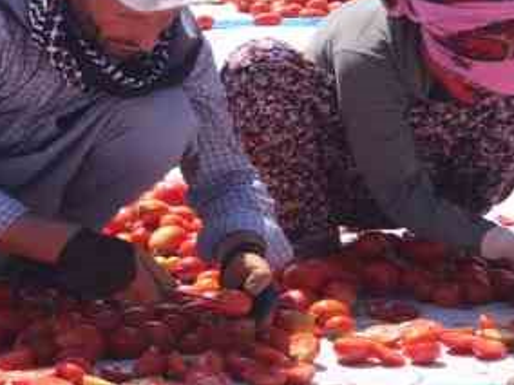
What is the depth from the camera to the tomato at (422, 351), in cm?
323.8
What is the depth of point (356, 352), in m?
3.232
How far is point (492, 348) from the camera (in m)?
3.256
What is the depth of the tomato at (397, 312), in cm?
351.3
